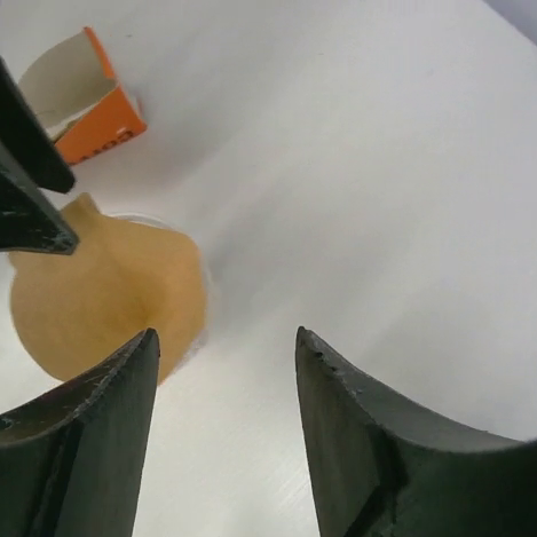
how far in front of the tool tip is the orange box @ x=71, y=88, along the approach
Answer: 342 mm.
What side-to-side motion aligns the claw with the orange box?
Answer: 158 mm to the left.
